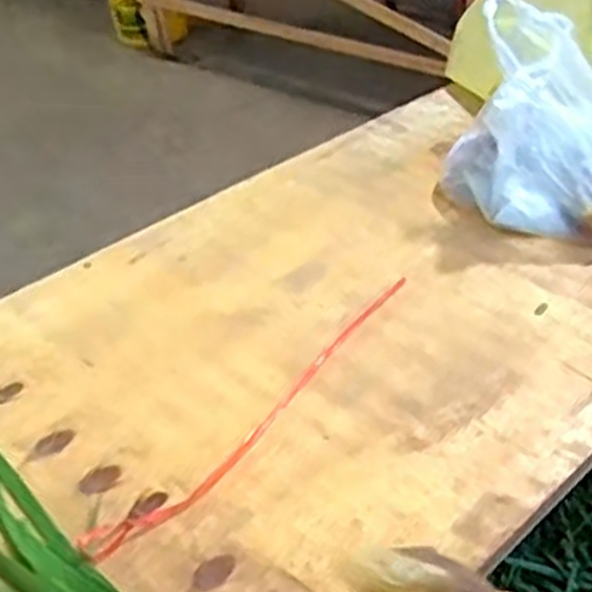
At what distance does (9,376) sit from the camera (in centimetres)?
68.6

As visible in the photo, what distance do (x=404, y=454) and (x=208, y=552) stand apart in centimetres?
13.9

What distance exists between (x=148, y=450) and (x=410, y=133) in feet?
1.658

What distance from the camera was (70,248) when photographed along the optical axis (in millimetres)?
2091

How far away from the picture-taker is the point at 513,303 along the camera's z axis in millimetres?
707

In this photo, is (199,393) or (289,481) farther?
(199,393)

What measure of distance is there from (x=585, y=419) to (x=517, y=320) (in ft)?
0.391

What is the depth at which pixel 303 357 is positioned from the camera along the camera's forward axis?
67.8cm

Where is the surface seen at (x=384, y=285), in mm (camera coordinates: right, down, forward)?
(74, -8, 742)

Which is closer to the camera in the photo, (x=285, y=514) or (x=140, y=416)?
(x=285, y=514)

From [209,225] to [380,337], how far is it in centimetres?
23.2

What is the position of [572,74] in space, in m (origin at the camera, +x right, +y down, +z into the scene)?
(0.245, -0.195, 0.786)

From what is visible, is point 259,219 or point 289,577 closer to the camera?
point 289,577

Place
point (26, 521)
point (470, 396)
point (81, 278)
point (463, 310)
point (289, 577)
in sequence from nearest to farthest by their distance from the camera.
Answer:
point (289, 577)
point (26, 521)
point (470, 396)
point (463, 310)
point (81, 278)

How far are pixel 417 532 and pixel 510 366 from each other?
6.51 inches

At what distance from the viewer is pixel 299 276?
75.7cm

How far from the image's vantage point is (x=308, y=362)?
0.677 m

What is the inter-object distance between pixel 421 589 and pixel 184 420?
0.315 meters

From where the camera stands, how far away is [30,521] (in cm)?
56.5

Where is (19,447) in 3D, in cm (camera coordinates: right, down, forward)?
(-18.1, 10.1, 62.4)

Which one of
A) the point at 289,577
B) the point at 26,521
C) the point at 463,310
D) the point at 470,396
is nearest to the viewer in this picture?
the point at 289,577

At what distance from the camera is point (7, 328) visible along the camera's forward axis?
73.6cm

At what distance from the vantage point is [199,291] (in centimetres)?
75.9
